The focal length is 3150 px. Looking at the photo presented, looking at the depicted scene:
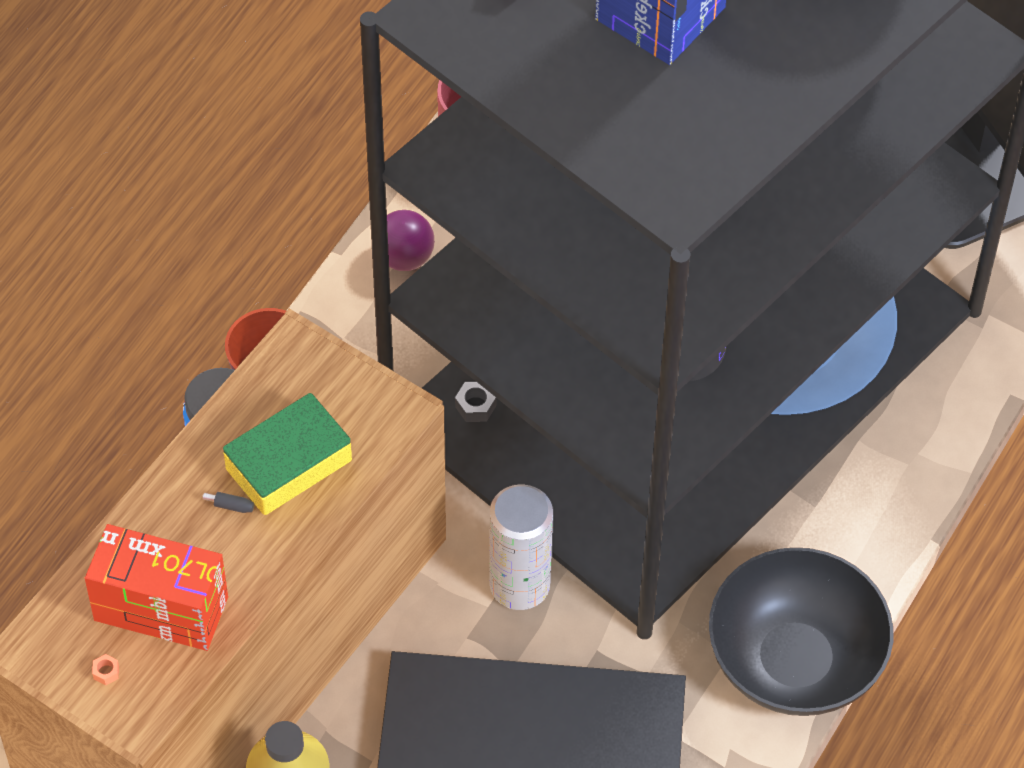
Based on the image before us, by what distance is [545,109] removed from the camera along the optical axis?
90.77 inches

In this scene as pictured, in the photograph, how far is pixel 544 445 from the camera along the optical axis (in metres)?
2.819

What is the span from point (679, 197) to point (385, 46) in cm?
183.0

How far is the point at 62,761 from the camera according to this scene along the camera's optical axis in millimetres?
2525

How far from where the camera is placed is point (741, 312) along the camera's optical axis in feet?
8.008

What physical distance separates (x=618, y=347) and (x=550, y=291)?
73 millimetres

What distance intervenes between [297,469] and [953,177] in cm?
65.1

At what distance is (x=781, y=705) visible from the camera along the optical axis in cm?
263.6

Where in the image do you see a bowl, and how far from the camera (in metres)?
(800, 631), 2.729 metres

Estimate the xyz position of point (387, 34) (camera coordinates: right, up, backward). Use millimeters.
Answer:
(-93, 260, -2344)

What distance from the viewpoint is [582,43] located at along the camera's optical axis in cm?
233.8

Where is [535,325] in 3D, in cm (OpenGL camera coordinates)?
(2.0, 4.9, -266.0)

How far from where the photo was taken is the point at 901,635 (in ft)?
11.823

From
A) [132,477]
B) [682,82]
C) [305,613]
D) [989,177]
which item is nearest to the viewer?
[682,82]

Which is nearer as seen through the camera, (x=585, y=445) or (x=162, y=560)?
(x=162, y=560)

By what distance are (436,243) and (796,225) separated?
0.548 metres

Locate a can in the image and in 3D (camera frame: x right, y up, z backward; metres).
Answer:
[520,546], at (0.007, -0.136, -2.641)

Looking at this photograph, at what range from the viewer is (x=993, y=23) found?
259.4cm

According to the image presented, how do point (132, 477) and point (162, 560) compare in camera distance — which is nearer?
point (162, 560)
